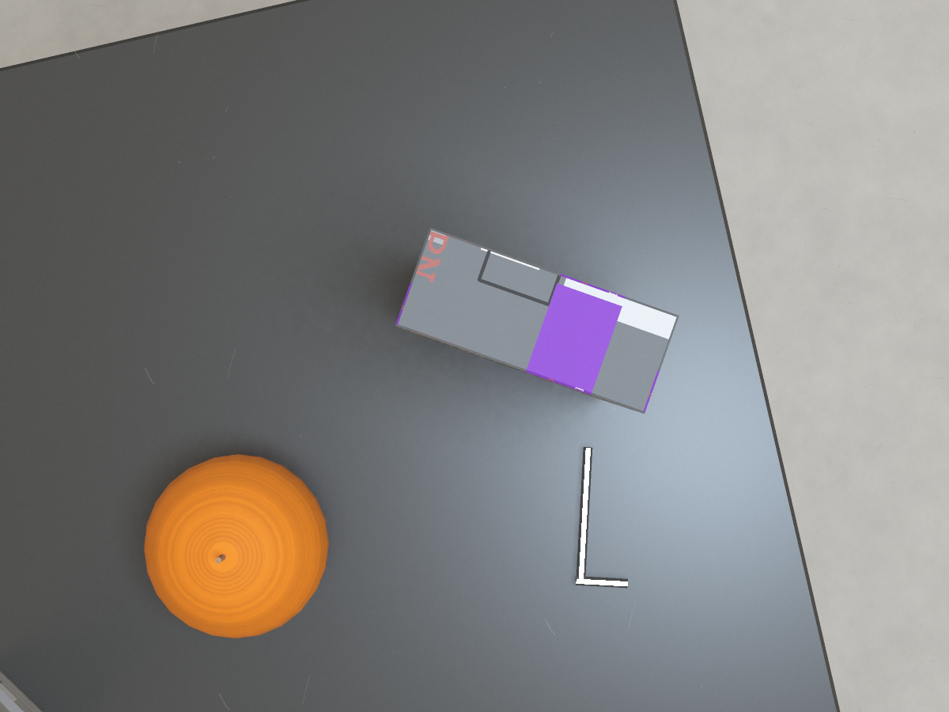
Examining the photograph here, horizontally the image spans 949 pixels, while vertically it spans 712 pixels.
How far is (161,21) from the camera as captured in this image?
138.3 centimetres

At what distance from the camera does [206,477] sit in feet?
2.02

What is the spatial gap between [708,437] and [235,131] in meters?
0.26

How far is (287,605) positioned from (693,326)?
223 millimetres

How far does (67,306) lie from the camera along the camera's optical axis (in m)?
0.67

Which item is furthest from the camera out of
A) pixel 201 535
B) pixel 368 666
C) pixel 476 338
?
pixel 368 666

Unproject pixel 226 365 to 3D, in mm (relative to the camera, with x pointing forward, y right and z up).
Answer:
(672, -114, -4)

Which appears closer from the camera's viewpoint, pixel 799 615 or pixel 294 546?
pixel 294 546

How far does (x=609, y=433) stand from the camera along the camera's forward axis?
67.2 cm

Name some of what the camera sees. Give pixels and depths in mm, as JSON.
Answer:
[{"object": "box", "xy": [536, 320], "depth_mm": 506}]

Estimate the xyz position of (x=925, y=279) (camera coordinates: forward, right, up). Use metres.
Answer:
(1.383, 0.426, 0.072)

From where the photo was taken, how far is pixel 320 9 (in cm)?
67.3

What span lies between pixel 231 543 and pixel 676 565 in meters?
0.21

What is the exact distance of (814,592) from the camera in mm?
1382

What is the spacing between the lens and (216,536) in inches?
23.63

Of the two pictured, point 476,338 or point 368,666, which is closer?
point 476,338

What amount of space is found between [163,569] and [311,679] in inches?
4.07

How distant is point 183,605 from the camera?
60.9 cm
